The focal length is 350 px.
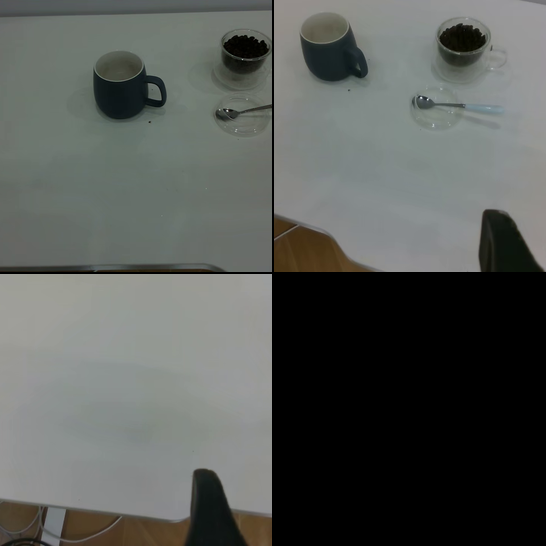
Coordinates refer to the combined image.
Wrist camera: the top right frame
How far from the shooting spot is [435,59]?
635 millimetres

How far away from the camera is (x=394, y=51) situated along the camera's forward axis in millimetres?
645

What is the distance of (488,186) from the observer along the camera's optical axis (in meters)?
0.505

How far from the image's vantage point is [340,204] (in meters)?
0.487

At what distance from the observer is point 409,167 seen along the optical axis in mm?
519

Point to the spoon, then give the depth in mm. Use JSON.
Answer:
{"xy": [457, 105], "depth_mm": 579}

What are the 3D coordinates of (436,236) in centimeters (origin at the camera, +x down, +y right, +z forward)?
(13.4, 3.5, 46.6)

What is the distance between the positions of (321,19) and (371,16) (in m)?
0.155

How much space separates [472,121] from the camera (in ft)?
1.849

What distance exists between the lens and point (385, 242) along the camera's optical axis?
46.0cm

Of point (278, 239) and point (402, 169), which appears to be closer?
point (402, 169)

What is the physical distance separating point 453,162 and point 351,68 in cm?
22.9

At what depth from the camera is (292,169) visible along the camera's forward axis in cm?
51.5

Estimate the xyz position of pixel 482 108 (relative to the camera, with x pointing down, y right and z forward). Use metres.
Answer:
(-0.044, 0.117, 0.576)

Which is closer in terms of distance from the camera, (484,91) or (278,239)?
(484,91)

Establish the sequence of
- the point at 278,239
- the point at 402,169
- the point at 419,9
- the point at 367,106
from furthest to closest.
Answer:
1. the point at 278,239
2. the point at 419,9
3. the point at 367,106
4. the point at 402,169

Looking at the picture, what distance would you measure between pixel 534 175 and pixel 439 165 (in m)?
0.135

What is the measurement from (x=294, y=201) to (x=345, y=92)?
0.671 ft
